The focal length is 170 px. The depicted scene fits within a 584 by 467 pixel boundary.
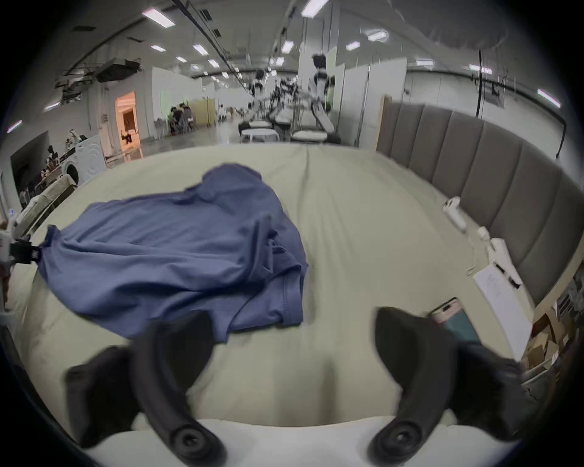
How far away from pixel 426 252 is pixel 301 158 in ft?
1.68

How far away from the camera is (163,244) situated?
0.21 m

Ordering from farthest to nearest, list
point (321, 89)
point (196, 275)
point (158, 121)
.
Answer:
point (158, 121), point (321, 89), point (196, 275)

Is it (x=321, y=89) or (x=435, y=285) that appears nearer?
(x=435, y=285)

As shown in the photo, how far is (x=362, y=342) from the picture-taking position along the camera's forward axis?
0.14m

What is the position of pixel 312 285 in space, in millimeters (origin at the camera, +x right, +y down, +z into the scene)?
(24, 60, 192)

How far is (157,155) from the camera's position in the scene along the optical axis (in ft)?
2.36

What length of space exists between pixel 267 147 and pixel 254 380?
821 millimetres

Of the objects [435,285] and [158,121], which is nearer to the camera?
[435,285]

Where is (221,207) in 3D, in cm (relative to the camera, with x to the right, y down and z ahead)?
(-12.3, -4.7, 28.7)

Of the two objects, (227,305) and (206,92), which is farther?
(206,92)

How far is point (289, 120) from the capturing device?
4299mm

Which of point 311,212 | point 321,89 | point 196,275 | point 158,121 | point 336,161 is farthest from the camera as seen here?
point 158,121

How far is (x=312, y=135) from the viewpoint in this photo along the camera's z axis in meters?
2.10

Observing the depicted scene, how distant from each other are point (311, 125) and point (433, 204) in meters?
5.32

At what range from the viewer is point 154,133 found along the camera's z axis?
4459 millimetres

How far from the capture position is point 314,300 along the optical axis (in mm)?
178

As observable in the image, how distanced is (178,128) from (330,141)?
620.8 centimetres

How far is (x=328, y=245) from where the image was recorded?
0.809ft

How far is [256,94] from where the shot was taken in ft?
8.80

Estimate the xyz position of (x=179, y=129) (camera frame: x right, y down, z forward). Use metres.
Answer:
(-4.270, -3.963, 4.917)

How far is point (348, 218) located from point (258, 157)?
43.4cm

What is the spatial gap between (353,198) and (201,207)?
0.32 m
